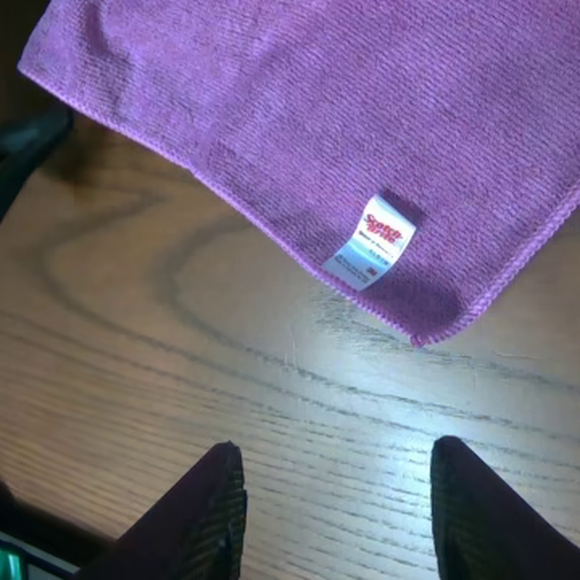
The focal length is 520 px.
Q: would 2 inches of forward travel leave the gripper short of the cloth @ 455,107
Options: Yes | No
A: Yes
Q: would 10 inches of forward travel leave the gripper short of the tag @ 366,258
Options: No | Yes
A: No
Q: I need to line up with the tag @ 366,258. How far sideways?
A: 1.5 centimetres right.
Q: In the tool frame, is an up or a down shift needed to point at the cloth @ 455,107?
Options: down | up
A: up
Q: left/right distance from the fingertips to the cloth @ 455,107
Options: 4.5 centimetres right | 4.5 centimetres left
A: 4.5 centimetres right
